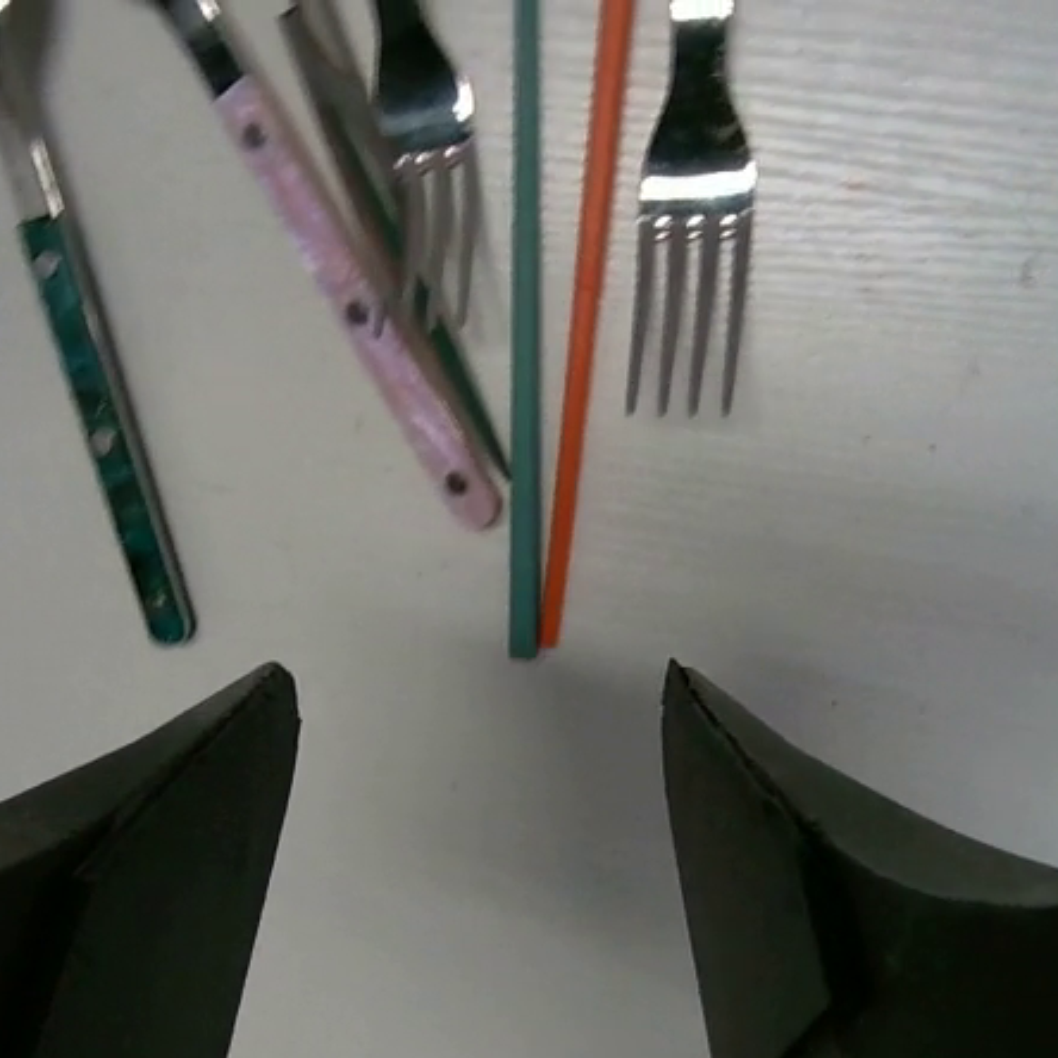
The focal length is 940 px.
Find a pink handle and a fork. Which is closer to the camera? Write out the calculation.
Pink handle: at (399, 363), depth: about 22.0 cm
Fork: at (699, 165), depth: about 19.8 cm
Depths: 19.8 < 22.0
Closer to the camera: fork
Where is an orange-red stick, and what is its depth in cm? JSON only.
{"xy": [577, 382], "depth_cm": 21.5}
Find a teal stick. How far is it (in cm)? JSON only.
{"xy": [525, 58], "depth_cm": 20.3}
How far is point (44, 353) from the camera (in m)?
0.252
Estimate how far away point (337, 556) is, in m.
0.243
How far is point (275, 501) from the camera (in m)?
0.244
